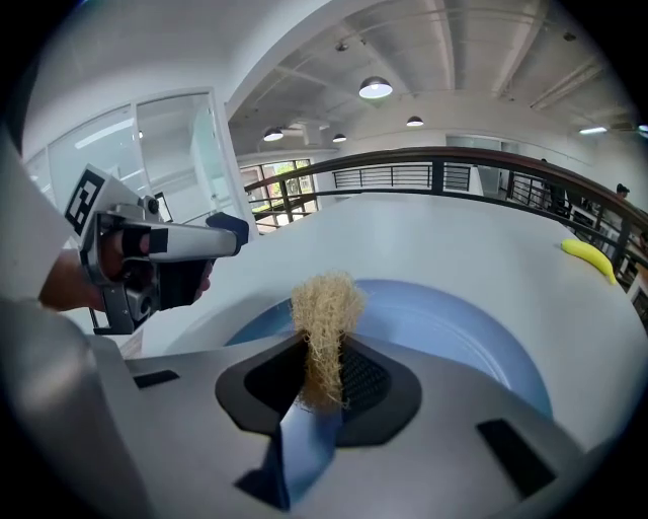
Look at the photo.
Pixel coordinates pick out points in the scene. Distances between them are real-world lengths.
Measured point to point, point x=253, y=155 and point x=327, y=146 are 3.07m apart.
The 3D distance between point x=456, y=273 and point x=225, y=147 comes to 2.40m.
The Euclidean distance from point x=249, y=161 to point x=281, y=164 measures 1.69m.
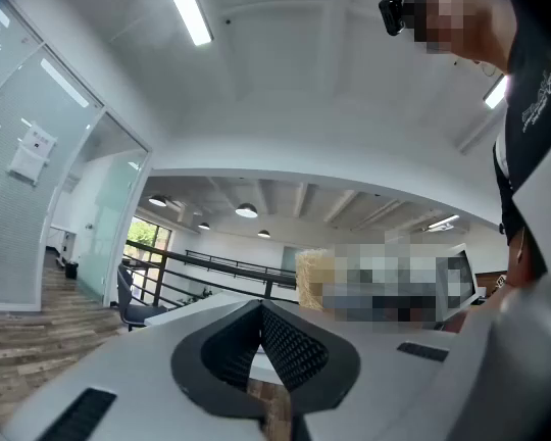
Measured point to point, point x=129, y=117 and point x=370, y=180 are 3.30m apart.
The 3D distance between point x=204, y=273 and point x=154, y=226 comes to 3.16m.
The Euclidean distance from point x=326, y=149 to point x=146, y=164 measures 2.66m.
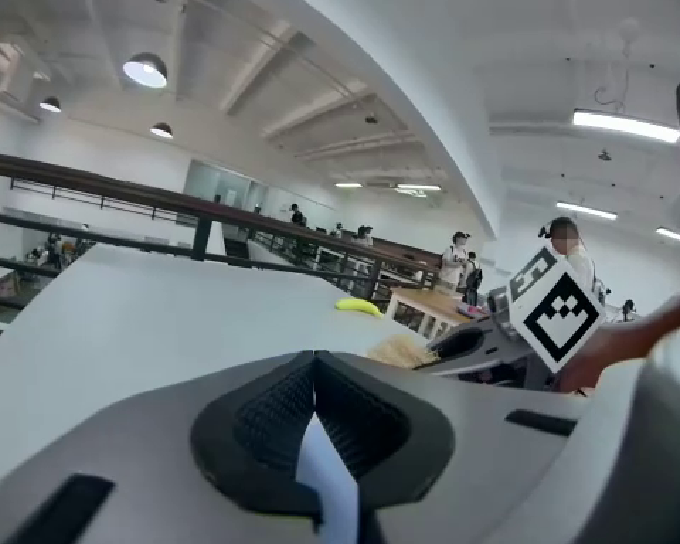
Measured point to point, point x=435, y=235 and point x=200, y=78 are 6.89m apart.
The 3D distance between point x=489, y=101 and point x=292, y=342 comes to 3.99m.
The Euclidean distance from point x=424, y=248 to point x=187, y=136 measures 7.08m.
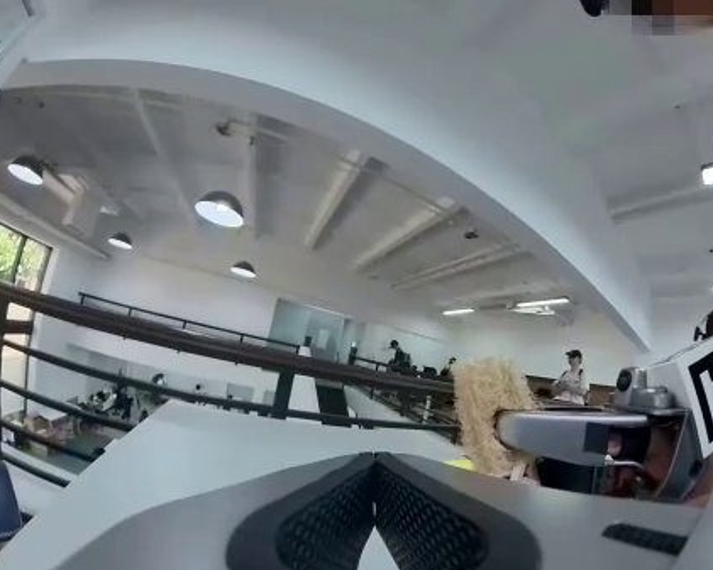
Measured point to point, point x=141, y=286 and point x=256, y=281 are 2.89m apart.
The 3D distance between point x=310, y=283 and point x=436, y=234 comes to 3.39m.
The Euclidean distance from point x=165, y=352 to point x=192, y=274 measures 1.97m.
